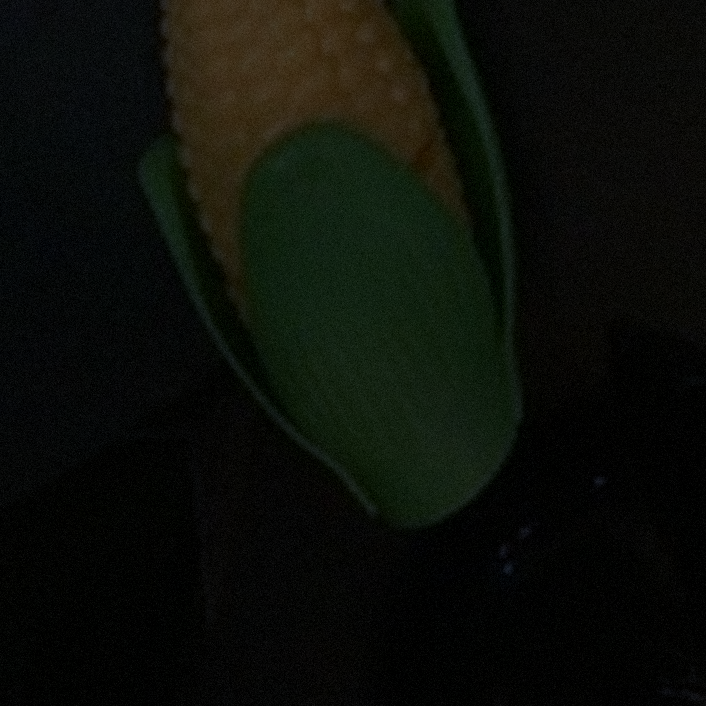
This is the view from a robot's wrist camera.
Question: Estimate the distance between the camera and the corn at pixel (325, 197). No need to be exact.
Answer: 11 cm

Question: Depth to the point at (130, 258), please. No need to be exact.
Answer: 16 cm

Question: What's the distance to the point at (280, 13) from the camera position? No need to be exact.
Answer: 11 cm

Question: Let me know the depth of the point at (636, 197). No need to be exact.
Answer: 16 cm

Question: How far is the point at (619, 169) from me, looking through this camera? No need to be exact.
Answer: 15 cm

